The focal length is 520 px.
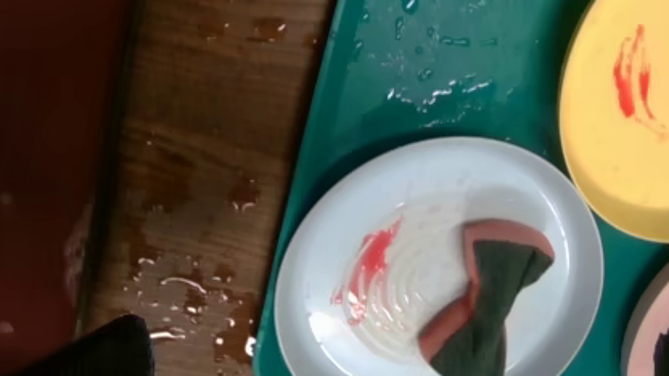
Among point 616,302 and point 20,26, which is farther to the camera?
point 616,302

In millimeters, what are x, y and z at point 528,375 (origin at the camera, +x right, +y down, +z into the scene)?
(121, 117, 318)

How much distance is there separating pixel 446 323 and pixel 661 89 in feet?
0.598

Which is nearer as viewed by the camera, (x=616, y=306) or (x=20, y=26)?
(x=20, y=26)

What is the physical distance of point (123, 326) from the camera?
0.309 ft

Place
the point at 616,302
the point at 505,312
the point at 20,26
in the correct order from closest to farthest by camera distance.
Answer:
the point at 20,26 < the point at 505,312 < the point at 616,302

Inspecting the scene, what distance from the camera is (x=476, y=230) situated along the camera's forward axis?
289mm

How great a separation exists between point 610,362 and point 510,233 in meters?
0.143

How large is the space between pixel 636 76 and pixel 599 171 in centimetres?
5.6

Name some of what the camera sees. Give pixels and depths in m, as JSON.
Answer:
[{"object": "wooden table", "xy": [211, 304], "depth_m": 0.302}, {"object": "light blue plate", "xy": [370, 351], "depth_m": 0.316}]

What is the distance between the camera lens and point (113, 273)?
0.292m

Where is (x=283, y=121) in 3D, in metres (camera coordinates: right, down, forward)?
(-0.025, -0.034, 0.273)

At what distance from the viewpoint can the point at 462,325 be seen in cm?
29.3

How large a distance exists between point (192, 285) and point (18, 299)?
82 mm

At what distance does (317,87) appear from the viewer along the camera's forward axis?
0.824ft

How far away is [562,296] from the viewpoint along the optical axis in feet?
1.017

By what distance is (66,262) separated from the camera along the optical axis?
0.283 metres

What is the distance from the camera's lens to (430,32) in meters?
0.261
